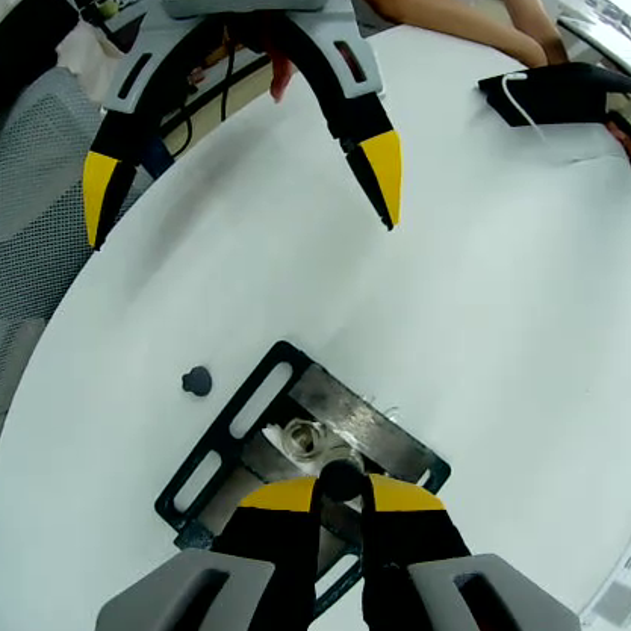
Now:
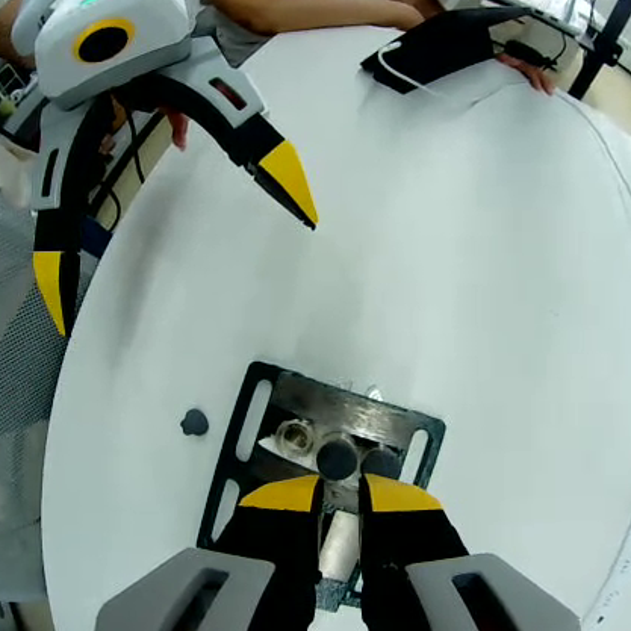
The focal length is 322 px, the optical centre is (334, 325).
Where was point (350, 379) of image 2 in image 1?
[374, 393]
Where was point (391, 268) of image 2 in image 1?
[450, 295]
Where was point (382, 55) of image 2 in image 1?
[505, 81]
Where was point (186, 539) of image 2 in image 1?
[148, 496]
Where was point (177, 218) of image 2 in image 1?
[249, 167]
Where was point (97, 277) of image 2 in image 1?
[145, 198]
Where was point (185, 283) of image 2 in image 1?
[235, 236]
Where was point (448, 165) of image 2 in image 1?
[534, 213]
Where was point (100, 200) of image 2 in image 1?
[174, 124]
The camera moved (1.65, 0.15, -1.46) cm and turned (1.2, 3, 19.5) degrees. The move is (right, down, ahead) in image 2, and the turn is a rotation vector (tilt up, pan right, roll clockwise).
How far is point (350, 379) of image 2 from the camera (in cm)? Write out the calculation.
Match in image 1: (374, 393)
Lens distortion: small
Corrected for the turn = (374, 393) rotated by (-1.2, -3, -19.5) degrees = (379, 385)
Parallax in x = 379 - 350 = 29 px
Pixels from centre = 379 - 334 = 45 px
Depth = (focal length × move right - pixels from centre × move ahead) / parallax = (322 × 1.65 - 45 × (-1.46)) / 29 = (531.3 - (-65.7)) / 29 = 597 / 29 = 20.6 cm
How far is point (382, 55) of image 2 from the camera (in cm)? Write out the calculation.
Match in image 1: (505, 81)
Lens distortion: too large to triangulate
Depth ≈ 21.9 cm
